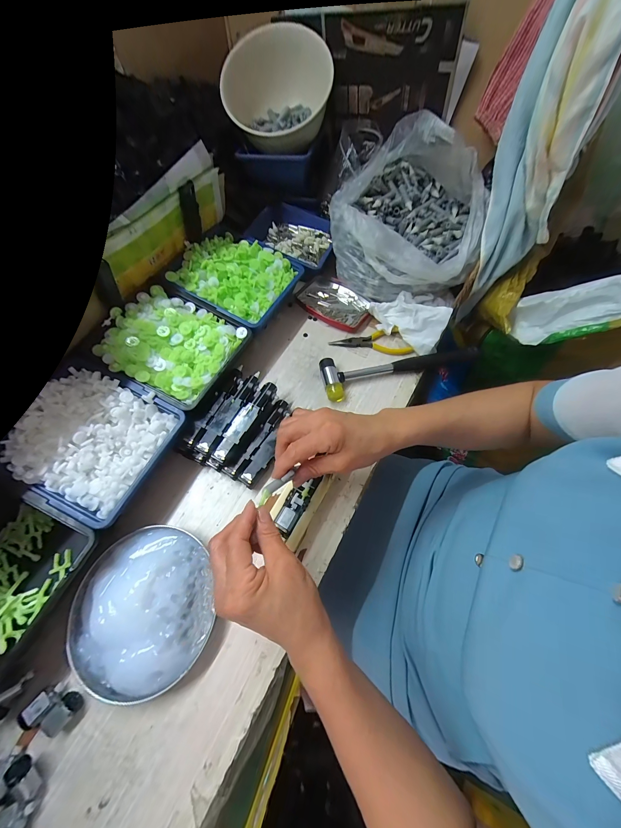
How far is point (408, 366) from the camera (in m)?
0.400
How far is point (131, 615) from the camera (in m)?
0.270
